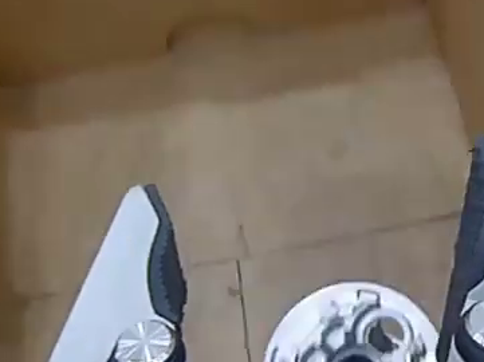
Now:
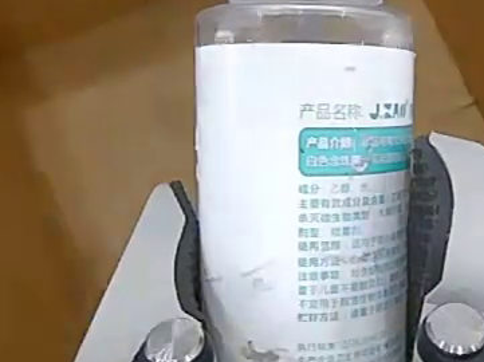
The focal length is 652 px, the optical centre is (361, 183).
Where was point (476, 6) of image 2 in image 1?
out of view
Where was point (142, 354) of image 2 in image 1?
on the gripper
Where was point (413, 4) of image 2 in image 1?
[439, 84]
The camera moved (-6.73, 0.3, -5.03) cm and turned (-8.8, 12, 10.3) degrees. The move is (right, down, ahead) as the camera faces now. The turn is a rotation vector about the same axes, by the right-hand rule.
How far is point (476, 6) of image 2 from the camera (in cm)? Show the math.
Match in image 1: out of view, so can't triangulate
Estimated depth ≈ 29.2 cm
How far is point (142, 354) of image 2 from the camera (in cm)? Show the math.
Match in image 1: it moves with the camera, so can't triangulate
Estimated depth ≈ 9.1 cm
